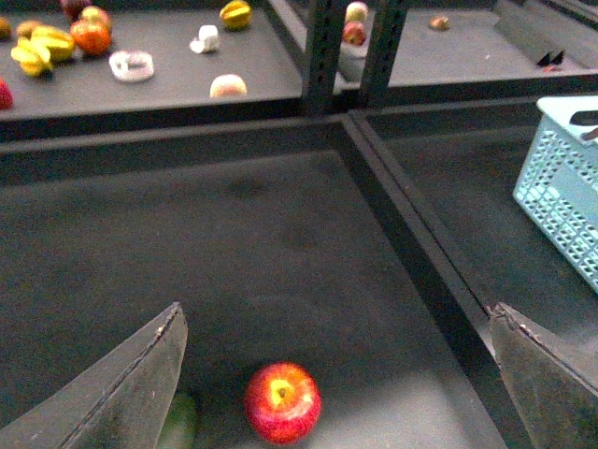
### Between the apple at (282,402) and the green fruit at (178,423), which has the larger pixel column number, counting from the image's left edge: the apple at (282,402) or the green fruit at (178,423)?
the apple

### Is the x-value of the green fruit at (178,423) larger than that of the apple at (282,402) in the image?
no

